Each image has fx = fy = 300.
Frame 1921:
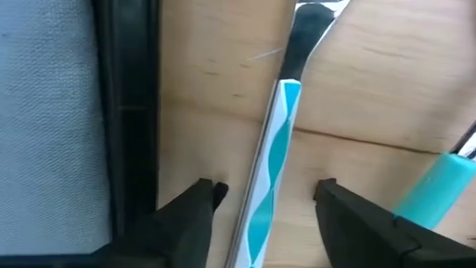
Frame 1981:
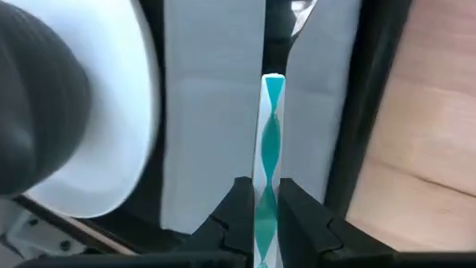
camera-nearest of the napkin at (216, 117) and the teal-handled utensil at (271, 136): The teal-handled utensil
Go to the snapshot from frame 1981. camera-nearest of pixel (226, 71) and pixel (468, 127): Pixel (468, 127)
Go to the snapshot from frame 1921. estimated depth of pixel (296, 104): 90 mm
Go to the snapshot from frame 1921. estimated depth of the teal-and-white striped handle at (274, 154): 96 mm
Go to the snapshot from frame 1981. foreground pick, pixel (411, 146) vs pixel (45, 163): Pixel (411, 146)
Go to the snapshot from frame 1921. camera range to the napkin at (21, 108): 81 mm
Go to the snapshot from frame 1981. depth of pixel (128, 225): 289 mm
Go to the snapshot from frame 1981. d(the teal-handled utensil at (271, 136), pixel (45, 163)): 187 mm
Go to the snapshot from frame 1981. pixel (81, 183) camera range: 306 mm
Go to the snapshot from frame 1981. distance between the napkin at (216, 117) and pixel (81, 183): 182 mm
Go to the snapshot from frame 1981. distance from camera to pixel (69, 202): 299 mm
